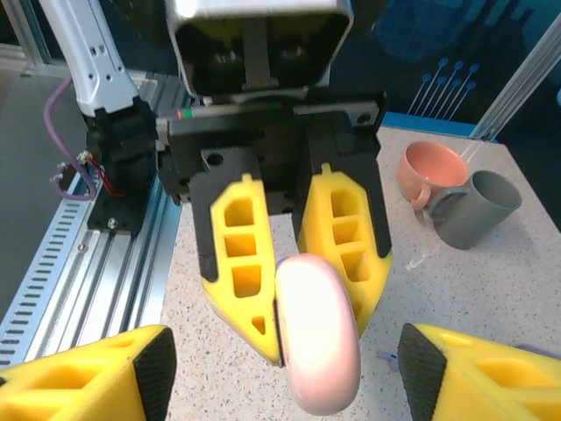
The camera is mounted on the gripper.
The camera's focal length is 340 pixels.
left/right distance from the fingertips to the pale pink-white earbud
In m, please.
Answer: 0.009 right
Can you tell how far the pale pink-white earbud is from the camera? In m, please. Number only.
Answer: 0.097
